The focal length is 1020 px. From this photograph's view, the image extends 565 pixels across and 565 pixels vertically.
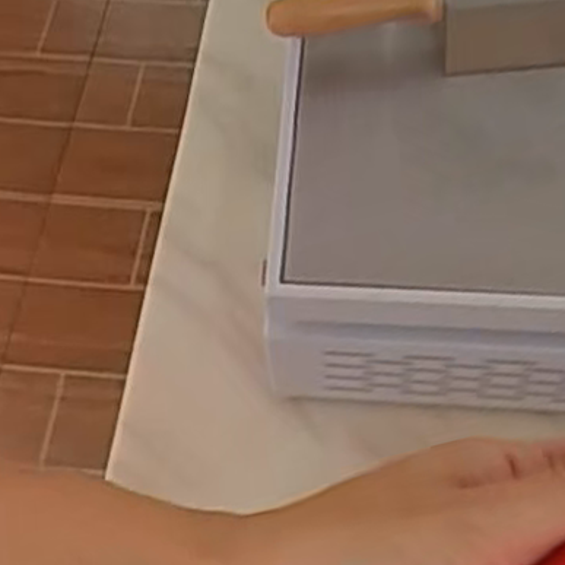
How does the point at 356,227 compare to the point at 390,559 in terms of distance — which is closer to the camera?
the point at 390,559

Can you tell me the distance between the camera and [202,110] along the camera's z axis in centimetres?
76.0

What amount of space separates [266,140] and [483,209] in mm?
220

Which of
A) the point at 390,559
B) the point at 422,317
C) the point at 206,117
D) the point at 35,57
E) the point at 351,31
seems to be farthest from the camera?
the point at 35,57

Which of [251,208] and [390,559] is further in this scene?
[251,208]

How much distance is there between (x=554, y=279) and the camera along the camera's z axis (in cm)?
52.3

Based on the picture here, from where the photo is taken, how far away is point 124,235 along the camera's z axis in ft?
5.107

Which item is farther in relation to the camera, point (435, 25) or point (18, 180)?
point (18, 180)

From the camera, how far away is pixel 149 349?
682 millimetres

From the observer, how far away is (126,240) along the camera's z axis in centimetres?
155.4

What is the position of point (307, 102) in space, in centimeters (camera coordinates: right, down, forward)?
(1.5, -10.6, 60.1)

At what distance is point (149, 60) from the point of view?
1706 mm

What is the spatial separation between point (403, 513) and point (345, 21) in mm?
386

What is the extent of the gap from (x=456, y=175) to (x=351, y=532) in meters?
0.343

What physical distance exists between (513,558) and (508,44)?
416 mm

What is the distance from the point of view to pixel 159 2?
1777mm

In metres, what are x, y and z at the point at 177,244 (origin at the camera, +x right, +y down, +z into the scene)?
(-0.071, -0.026, 0.694)

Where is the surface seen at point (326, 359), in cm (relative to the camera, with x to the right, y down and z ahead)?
(2.5, 4.4, 57.3)

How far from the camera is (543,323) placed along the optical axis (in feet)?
1.721

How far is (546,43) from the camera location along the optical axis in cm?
59.4

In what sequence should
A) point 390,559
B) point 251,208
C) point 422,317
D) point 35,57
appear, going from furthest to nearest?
point 35,57 > point 251,208 > point 422,317 > point 390,559

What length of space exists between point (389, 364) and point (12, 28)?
139.4 centimetres

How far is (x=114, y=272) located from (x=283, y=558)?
1.319 meters
